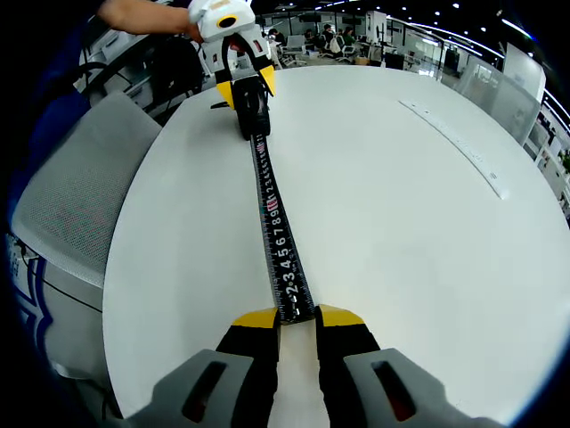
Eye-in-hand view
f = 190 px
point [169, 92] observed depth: 812 mm
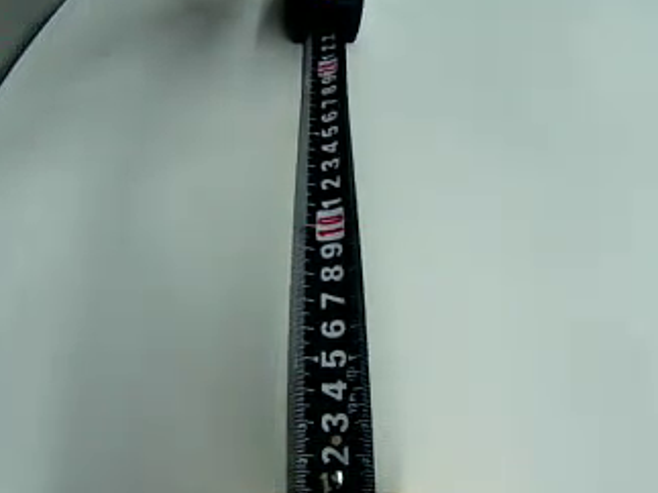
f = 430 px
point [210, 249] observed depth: 168 mm
